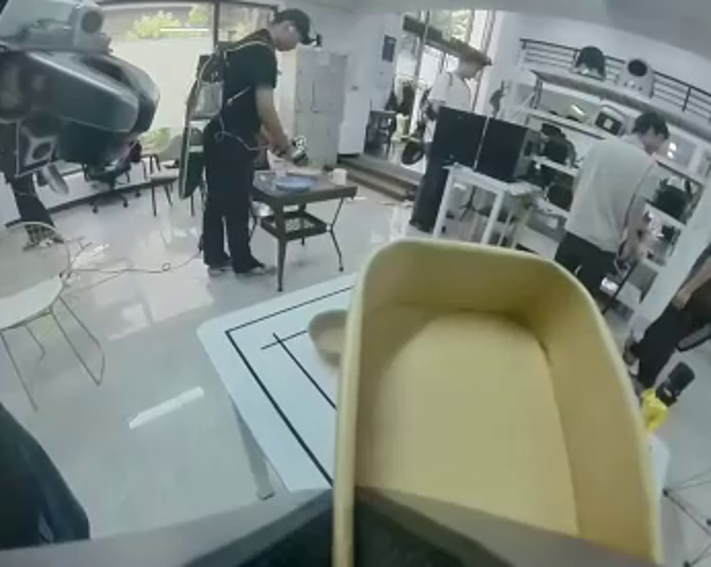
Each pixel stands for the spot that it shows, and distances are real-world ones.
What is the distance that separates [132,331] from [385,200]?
10.742 feet

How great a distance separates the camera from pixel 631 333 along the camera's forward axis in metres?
2.205

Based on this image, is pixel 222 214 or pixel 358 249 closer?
pixel 222 214

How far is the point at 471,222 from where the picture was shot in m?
3.319

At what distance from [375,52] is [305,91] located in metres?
1.699

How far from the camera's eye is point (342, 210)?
11.596 ft

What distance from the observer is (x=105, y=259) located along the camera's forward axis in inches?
87.32

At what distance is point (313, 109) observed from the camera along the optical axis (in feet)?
14.771

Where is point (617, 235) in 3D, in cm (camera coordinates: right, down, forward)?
(152.7, -33.7, 153.3)

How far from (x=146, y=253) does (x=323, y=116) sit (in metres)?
3.516

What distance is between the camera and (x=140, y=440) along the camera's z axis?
3.418 ft

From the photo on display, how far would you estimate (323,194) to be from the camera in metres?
1.877

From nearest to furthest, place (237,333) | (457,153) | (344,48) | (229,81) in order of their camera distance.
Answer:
(237,333)
(229,81)
(457,153)
(344,48)

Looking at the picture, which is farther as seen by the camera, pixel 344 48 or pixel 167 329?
pixel 344 48

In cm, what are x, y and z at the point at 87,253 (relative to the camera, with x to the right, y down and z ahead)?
(-237.5, -35.3, 228.3)

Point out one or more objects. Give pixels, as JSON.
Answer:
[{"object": "container", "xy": [485, 403]}]

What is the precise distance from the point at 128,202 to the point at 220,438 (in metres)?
3.619

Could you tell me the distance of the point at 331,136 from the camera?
4.925 metres
